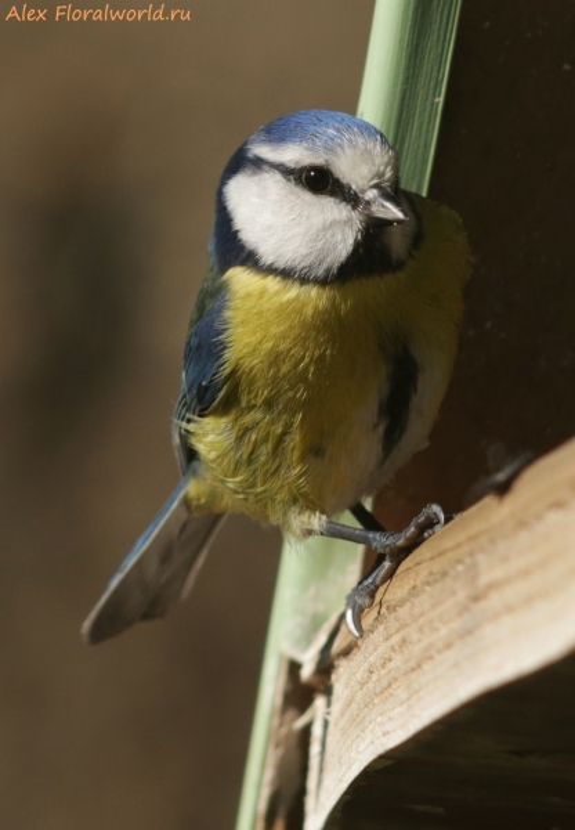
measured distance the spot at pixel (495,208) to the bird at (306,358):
0.05 m
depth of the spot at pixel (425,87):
0.27 m
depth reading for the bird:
0.25 m
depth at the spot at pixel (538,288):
0.28 m
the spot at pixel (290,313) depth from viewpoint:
0.26 m
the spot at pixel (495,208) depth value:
0.28 m
